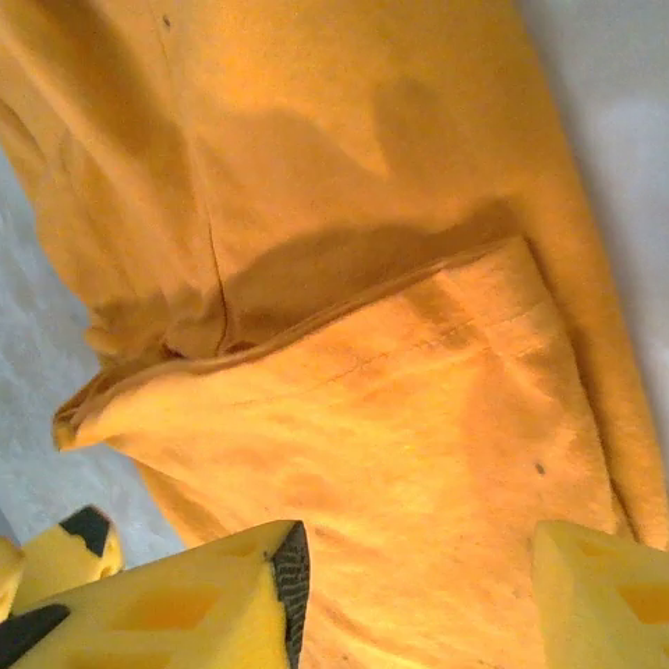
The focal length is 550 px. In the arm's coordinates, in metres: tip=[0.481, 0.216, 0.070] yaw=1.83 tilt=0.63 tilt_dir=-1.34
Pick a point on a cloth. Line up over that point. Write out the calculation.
Cloth: pixel (314, 219)
Where the gripper would land: (520, 440)
Gap right in the picture ≈ -0.058 m
Gap up in the picture ≈ 0.042 m
Picture right, in the arm's axes = (cos(yaw), sin(yaw)) = (cos(1.83), sin(1.83)) = (-0.256, 0.967)
Picture up, in the arm's axes = (-sin(yaw), cos(yaw)) = (-0.967, -0.256)
Move = gap right · picture right + gap up · picture up = -0.058 · (-0.256, 0.967) + 0.042 · (-0.967, -0.256) = (-0.026, -0.067) m
New position = tip + move = (0.481, 0.216) + (-0.026, -0.067) = (0.455, 0.149) m
Length of the move = √((-0.026)² + (-0.067)²) = 0.072 m
Already lined up (within 0.02 m)? 0.072 ≥ 0.02, so no
